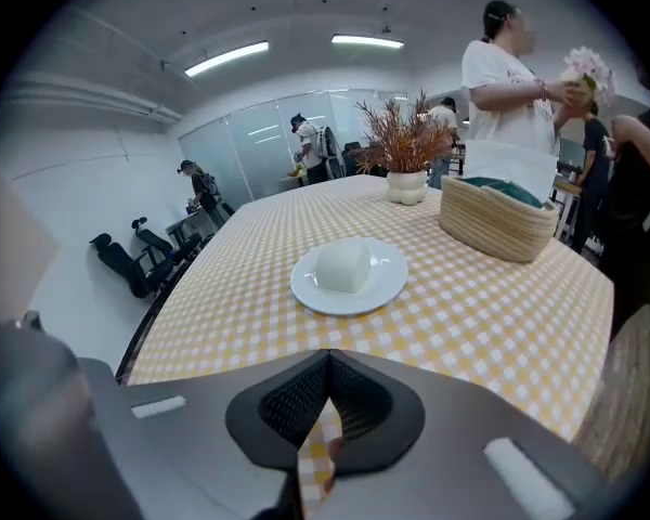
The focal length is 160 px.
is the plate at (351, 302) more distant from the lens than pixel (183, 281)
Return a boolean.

False

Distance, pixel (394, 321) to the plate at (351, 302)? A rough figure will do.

Around 5 centimetres, point to point.

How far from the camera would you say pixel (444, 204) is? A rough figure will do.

The camera is 25 centimetres from pixel (444, 204).

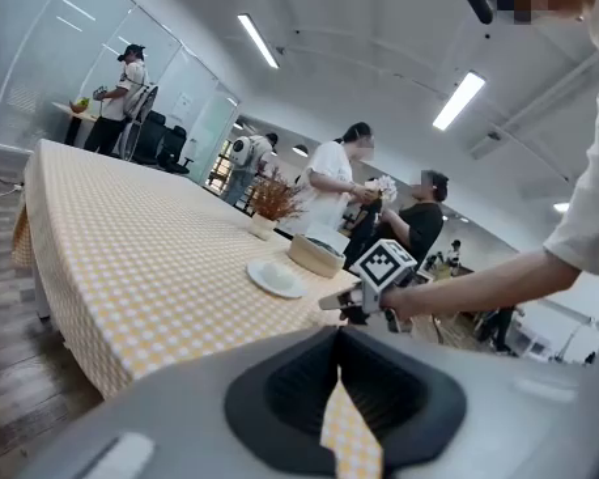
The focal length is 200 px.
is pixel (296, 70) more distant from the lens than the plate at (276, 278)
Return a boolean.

True

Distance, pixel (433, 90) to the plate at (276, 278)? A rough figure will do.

Around 288 centimetres, point to point.

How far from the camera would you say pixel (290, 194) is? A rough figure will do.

The camera is 73 centimetres from pixel (290, 194).

